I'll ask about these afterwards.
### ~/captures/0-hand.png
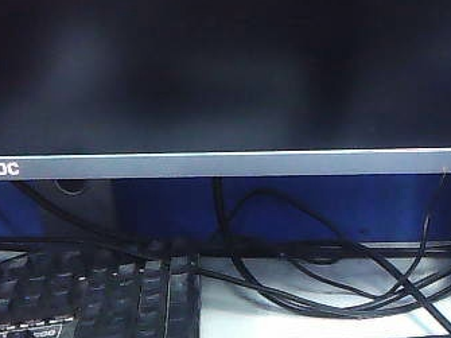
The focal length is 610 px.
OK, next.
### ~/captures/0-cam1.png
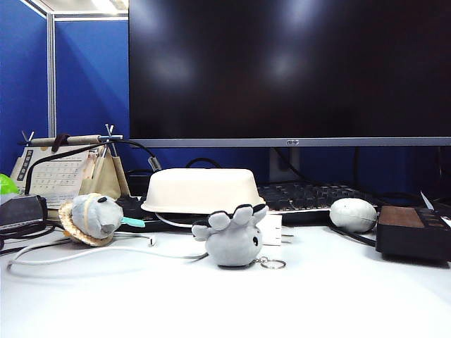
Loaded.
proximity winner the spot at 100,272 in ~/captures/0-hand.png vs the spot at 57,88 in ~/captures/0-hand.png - the spot at 57,88 in ~/captures/0-hand.png
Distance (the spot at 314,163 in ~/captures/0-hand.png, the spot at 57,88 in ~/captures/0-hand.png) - 0.165 m
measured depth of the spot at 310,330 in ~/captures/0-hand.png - 0.445 m
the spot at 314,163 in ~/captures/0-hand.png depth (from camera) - 0.379 m
